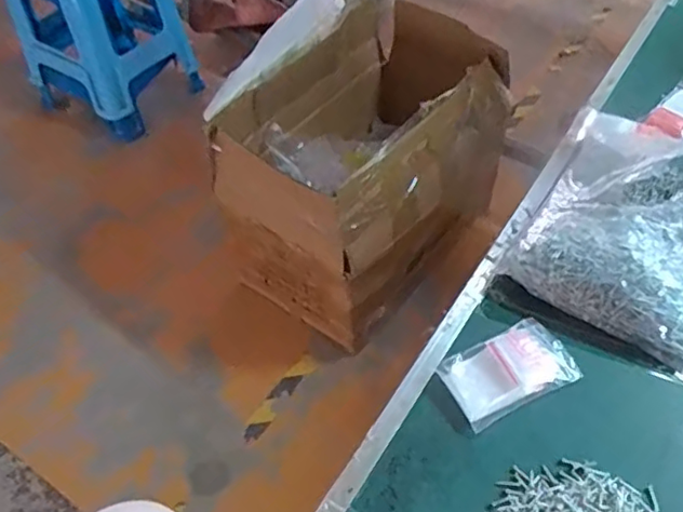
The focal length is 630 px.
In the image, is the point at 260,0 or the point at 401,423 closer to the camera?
the point at 401,423

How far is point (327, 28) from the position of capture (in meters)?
1.465

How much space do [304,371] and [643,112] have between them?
0.921 meters

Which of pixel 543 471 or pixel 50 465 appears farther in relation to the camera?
pixel 50 465

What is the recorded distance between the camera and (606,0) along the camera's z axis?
93.68 inches

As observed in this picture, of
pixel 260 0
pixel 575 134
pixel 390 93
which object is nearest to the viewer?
pixel 575 134

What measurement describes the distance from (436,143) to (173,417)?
85.0 cm

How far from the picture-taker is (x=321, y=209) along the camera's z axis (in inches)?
45.88

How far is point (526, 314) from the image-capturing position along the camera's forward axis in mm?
612

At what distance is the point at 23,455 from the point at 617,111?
1.343 metres

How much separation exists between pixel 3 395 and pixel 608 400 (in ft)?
4.442

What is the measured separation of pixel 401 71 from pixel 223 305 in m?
0.768

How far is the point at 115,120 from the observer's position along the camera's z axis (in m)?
1.946

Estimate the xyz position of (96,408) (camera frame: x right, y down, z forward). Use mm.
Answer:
(-536, 338, 1428)

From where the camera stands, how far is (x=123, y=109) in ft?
6.381

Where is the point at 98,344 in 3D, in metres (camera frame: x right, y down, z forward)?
(-0.577, 0.212, 1.554)

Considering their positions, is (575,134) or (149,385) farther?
(149,385)

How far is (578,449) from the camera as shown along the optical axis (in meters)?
0.514

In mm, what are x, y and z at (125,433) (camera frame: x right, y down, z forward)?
(-478, 398, 1439)

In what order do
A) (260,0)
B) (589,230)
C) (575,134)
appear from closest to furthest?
(589,230)
(575,134)
(260,0)

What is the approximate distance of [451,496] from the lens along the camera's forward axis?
0.501 m

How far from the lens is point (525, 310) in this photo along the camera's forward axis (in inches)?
24.17

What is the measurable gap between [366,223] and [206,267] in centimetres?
56.3
